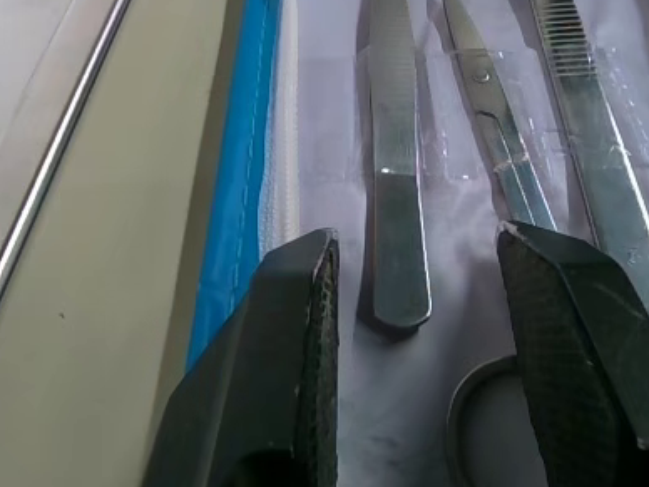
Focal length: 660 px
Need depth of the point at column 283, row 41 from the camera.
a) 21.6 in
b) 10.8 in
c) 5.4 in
c)
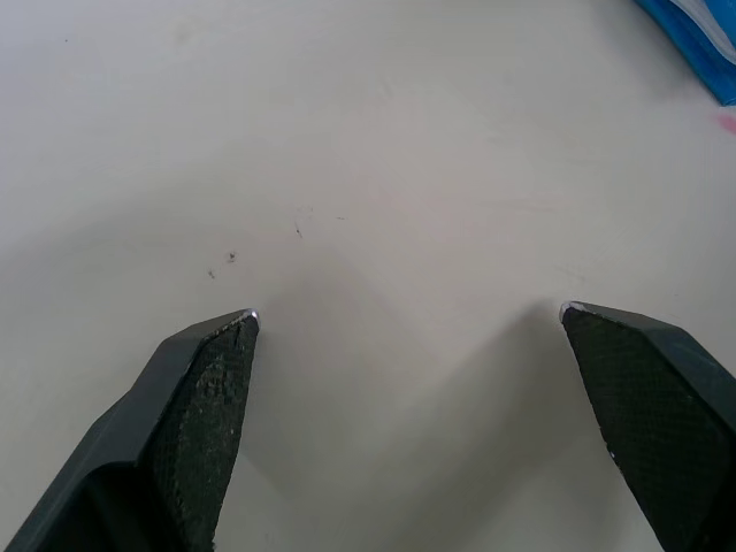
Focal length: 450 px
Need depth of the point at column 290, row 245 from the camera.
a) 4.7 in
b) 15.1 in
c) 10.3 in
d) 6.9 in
a)
